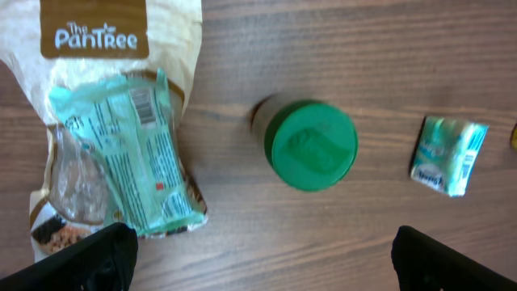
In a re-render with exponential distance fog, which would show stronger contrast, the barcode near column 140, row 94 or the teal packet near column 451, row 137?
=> the barcode
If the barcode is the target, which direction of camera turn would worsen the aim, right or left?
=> right
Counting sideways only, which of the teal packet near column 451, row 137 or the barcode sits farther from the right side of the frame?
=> the barcode
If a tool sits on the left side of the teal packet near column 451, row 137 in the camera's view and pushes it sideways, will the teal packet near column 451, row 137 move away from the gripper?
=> yes
